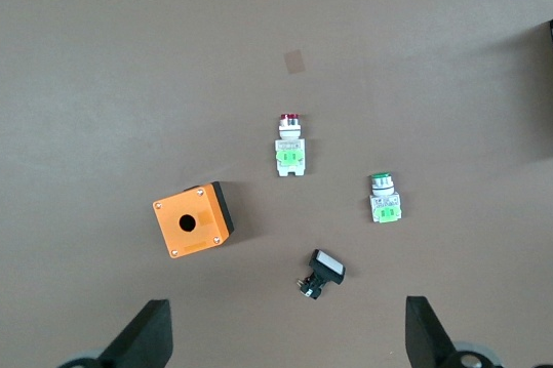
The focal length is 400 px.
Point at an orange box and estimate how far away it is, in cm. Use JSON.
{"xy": [195, 221], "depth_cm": 51.0}
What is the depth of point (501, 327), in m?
0.55
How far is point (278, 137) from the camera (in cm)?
54.8
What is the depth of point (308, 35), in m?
0.54
